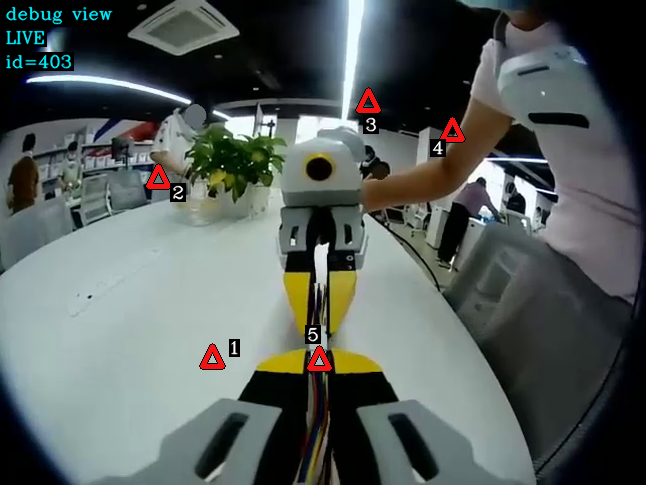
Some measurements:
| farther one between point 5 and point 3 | point 3 |
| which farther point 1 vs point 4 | point 4 |
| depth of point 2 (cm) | 105.7 |
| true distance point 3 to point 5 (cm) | 516.8 |
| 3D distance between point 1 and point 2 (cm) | 145.8 |
